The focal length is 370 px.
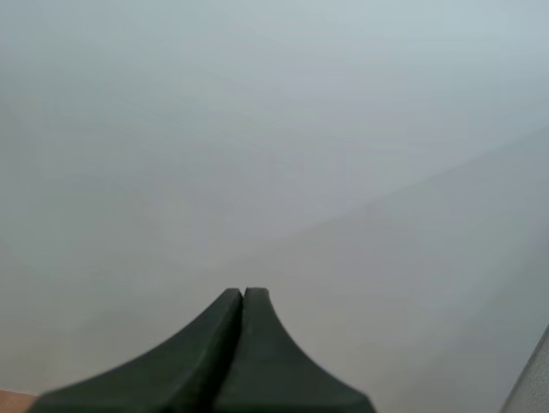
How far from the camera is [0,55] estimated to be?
1.229 ft

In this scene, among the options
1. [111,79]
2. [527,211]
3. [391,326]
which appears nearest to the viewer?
[111,79]

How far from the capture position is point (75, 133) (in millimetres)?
406

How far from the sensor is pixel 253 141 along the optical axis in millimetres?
401

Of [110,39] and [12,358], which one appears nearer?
[110,39]

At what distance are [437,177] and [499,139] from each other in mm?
75

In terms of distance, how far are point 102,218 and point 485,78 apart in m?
0.45

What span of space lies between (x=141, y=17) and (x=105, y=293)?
0.34 metres

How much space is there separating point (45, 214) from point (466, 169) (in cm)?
49.6

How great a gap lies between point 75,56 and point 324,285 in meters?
0.38

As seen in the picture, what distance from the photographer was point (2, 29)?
36.4 cm

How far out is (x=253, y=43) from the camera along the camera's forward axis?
0.36 meters

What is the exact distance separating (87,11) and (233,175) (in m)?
0.21

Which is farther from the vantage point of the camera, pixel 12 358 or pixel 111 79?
pixel 12 358

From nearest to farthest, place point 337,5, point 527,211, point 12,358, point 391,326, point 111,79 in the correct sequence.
1. point 337,5
2. point 111,79
3. point 527,211
4. point 391,326
5. point 12,358

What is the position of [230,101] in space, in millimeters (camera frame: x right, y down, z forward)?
(-46, -109, 384)

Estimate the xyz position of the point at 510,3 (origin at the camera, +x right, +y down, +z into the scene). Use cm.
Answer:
(22.3, -19.2, 33.5)

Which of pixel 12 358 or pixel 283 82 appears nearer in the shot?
pixel 283 82

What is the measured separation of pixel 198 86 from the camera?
1.243ft

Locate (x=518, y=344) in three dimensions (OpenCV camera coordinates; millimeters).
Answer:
(338, 191, 496)

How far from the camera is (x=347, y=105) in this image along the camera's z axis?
38.0 cm

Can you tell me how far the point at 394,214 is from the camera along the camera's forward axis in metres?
0.43

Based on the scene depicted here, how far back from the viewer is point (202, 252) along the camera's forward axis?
46.1 cm
